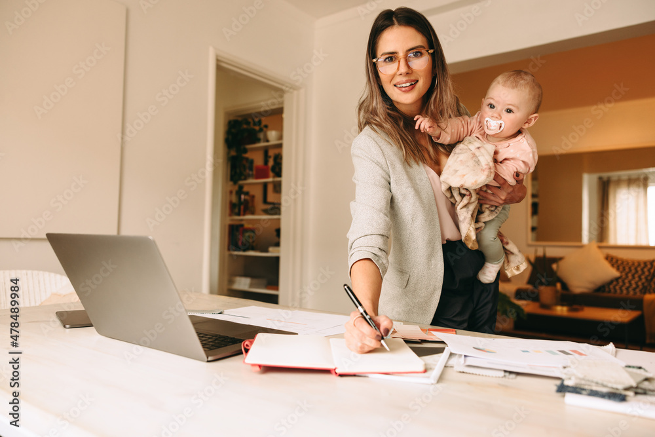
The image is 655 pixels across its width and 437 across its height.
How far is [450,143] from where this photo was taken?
148cm

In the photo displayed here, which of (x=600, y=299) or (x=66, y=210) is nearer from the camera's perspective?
(x=66, y=210)

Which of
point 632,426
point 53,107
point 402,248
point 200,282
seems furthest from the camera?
point 200,282

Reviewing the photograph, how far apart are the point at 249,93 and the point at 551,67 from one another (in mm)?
3330

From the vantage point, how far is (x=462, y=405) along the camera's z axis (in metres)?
0.60

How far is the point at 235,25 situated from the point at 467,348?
335 centimetres

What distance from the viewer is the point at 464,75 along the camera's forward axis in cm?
518

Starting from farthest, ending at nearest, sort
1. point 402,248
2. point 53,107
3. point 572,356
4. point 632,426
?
point 53,107
point 402,248
point 572,356
point 632,426

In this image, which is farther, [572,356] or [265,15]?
[265,15]

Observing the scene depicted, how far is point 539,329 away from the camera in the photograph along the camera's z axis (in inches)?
185

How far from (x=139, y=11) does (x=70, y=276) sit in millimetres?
2423

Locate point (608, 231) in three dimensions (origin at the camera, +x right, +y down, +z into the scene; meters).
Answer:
(3.68, 0.17, 5.91)

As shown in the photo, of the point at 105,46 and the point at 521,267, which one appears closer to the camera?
the point at 521,267

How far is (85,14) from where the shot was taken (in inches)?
99.1

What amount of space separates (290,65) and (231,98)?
4.60ft

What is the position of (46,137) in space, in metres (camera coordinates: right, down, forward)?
(-1.46, -0.42, 2.35)

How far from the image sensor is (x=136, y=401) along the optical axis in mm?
613

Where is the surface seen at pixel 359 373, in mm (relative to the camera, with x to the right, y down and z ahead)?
(51, 248, 723)

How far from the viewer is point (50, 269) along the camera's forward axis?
7.95 feet

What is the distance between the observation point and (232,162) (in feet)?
17.8

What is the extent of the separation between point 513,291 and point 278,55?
3678 mm

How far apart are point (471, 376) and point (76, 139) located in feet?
8.08

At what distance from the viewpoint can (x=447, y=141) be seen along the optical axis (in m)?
1.40
